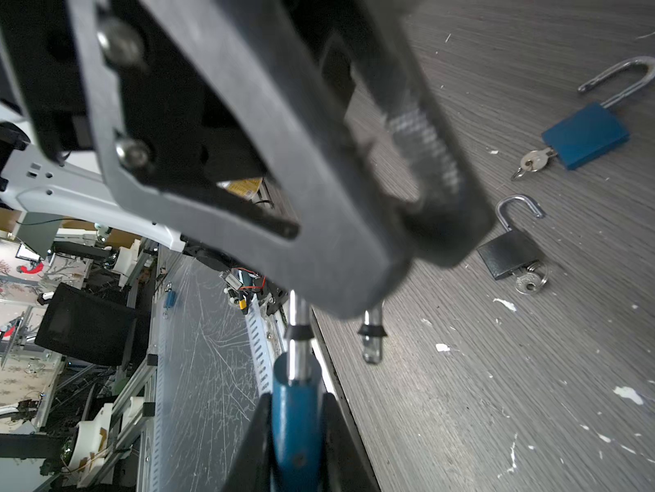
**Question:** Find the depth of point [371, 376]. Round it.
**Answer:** around 29 cm

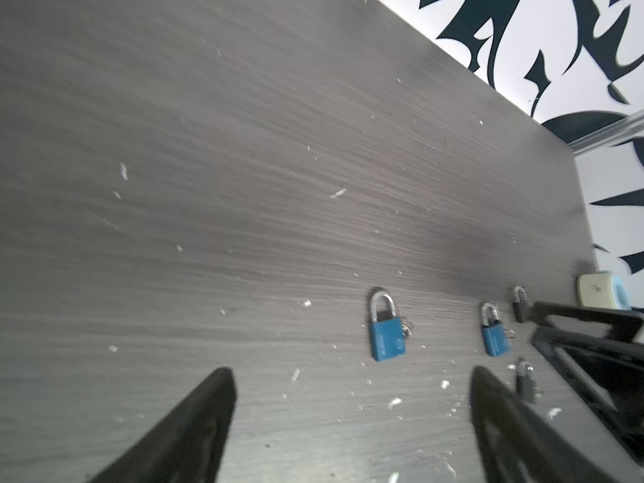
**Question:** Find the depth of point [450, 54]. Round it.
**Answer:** around 51 cm

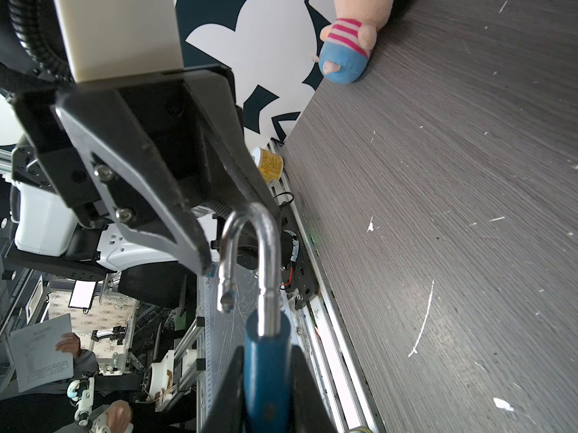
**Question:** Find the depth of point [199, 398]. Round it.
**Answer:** around 64 cm

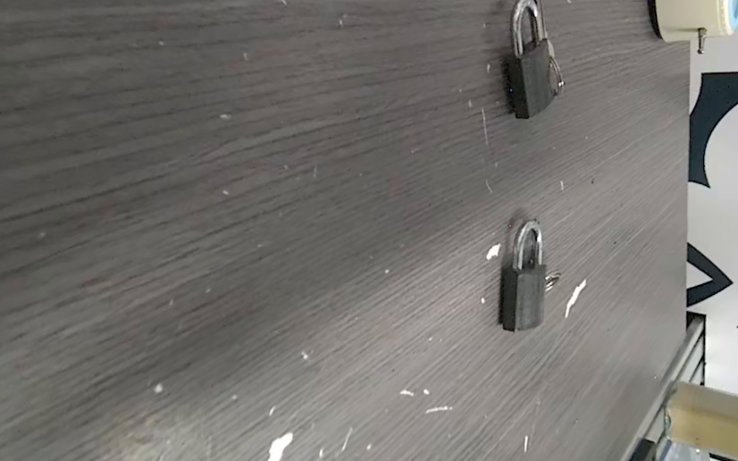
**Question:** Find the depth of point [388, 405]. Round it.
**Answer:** around 24 cm

